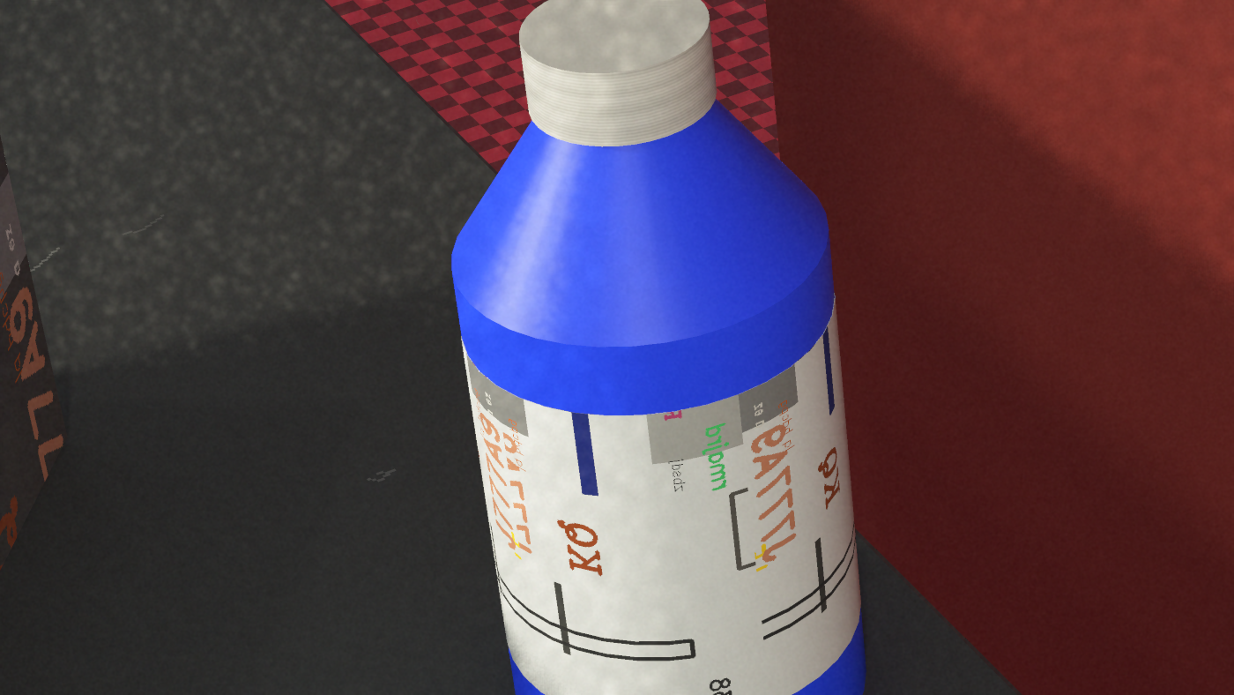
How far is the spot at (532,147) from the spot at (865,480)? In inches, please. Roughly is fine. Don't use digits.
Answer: twenty-two inches
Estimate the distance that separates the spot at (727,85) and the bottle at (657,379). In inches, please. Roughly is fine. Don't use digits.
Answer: eighty-six inches
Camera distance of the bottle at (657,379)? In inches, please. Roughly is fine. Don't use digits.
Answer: twenty-three inches
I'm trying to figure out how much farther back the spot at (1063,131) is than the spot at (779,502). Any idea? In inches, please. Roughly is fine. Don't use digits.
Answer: fourteen inches
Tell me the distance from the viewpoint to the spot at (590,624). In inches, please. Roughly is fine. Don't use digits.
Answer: twenty-four inches
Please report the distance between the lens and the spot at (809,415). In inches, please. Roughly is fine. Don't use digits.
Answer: twenty-four inches
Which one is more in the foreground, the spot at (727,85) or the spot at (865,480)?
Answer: the spot at (865,480)
